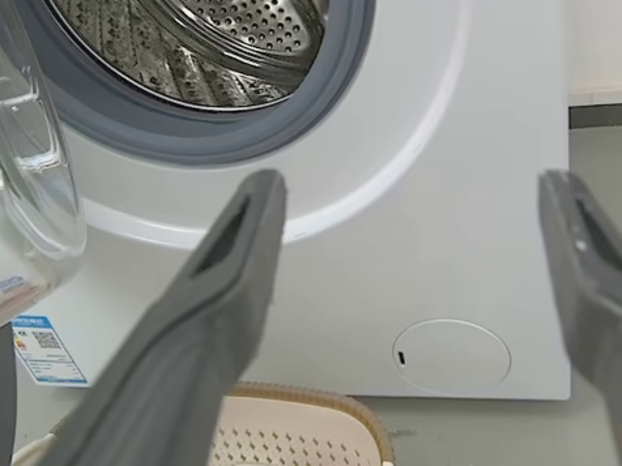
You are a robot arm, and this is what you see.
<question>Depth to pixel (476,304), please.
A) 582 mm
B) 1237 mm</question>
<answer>A) 582 mm</answer>
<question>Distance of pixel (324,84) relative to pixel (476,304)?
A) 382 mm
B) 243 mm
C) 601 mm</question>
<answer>B) 243 mm</answer>
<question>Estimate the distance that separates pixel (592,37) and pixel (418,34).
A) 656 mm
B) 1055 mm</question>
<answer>A) 656 mm</answer>
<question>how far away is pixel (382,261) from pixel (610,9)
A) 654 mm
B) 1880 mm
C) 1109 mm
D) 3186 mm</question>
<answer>A) 654 mm</answer>
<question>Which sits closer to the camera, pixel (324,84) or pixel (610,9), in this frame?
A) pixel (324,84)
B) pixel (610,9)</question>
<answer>A) pixel (324,84)</answer>
